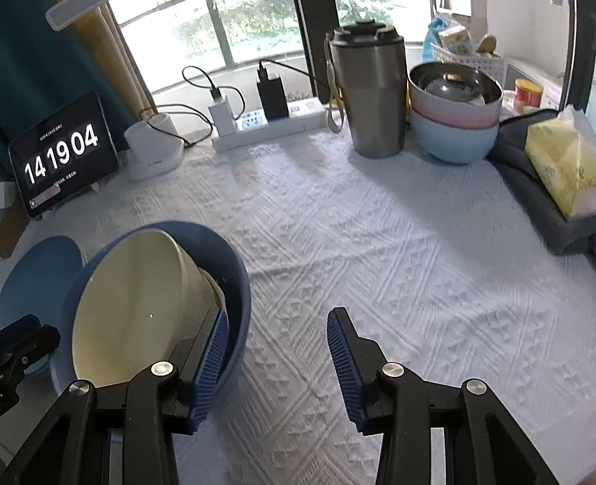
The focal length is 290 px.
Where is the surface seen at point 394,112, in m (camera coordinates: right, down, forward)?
(0.115, -0.150, 0.301)

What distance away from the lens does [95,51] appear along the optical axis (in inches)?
12.50

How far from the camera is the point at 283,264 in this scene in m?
0.269

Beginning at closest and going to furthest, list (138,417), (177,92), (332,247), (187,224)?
(138,417) < (187,224) < (332,247) < (177,92)

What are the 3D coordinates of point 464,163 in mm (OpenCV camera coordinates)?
(214, -98, 315)

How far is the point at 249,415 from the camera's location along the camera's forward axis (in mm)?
182

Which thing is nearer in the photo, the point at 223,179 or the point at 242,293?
the point at 242,293

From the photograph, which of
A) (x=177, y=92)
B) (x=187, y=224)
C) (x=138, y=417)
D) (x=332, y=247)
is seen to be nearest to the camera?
(x=138, y=417)

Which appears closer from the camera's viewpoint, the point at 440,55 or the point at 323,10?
the point at 440,55

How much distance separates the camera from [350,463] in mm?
148

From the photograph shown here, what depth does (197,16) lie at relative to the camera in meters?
1.356

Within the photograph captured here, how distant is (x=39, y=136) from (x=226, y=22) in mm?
1616

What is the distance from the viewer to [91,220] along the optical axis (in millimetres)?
374

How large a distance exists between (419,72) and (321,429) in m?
0.380

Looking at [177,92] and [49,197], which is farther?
[177,92]

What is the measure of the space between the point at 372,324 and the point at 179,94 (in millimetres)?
2059

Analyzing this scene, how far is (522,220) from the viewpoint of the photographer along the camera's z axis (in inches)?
9.50

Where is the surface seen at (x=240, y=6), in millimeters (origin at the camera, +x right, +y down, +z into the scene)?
(-335, -1492, 1357)

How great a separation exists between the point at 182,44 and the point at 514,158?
200.8cm

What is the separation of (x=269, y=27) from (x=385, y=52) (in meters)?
1.763

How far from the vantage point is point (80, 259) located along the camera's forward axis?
26.5 cm

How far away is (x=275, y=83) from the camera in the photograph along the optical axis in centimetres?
37.9

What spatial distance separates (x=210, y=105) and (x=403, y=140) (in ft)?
0.906
